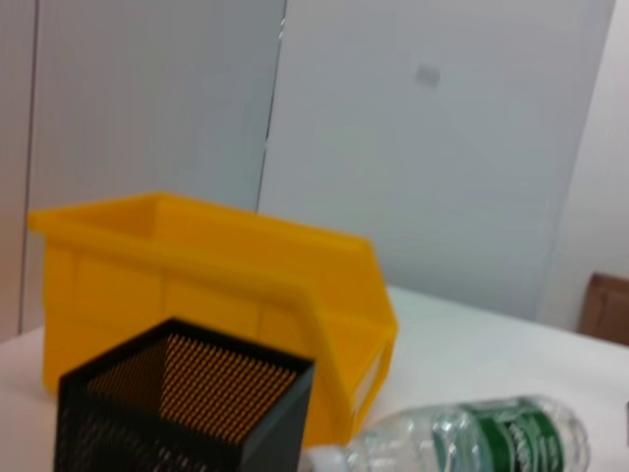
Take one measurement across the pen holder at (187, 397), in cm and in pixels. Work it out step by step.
Physical size ≈ 9.6 cm
Opposite edges: (59, 395), (309, 395)
Apparent size = 309 - 59 = 250 px
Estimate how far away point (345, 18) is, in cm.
77.7
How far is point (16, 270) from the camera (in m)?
0.461
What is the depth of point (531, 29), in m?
0.736
